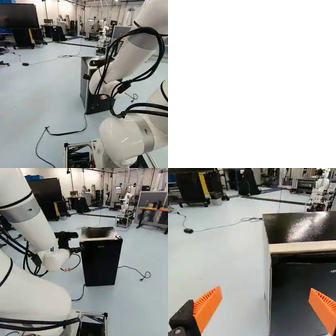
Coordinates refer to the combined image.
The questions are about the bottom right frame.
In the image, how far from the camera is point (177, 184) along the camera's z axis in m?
3.749

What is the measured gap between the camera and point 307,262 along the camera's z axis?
0.327m

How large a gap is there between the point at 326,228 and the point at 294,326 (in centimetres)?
56.4

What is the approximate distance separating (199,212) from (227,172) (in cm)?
423.5

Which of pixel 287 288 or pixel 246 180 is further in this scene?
pixel 246 180

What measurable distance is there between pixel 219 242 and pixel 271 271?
6.065ft

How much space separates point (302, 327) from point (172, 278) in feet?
4.902

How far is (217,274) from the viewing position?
4.621 ft

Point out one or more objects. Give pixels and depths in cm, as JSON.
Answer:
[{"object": "pale strip", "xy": [329, 246], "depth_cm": 34.4}, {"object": "fridge", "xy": [304, 282], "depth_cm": 36.8}]

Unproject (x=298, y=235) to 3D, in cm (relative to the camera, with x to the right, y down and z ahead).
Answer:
(18.1, -6.4, 41.8)

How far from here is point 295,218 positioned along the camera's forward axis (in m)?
0.567

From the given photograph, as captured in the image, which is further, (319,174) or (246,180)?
(246,180)

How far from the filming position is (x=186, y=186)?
377.0 cm

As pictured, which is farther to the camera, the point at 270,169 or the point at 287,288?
the point at 270,169

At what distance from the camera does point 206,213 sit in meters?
3.565

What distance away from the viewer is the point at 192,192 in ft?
12.832

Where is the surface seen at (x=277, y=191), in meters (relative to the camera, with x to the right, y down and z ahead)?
(1.412, -3.231, 6.278)

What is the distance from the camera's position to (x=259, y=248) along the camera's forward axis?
1.825 meters
